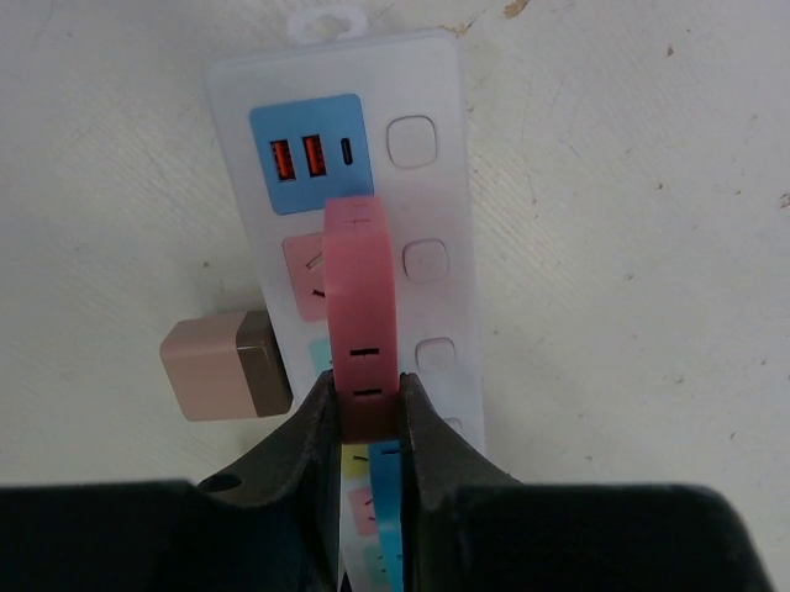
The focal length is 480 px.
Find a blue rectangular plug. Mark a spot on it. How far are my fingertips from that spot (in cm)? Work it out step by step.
Where the fingertips would meet: at (376, 379), depth ~ 14.8 cm
Blue rectangular plug: at (311, 142), depth ~ 13.5 cm
Forward = object depth - fingertip depth = 13.5 - 14.8 = -1.3 cm
Right of the fingertips ~ -1.7 cm
Down from the fingertips ~ -6.9 cm
Total distance = sqrt(forward**2 + right**2 + down**2) = sqrt((-1.3)**2 + (-1.7)**2 + (-6.9)**2) = 7.2 cm
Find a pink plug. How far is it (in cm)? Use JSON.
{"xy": [358, 246], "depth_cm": 11.0}
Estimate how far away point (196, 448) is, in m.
0.255
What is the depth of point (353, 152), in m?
0.137
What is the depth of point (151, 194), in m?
0.206
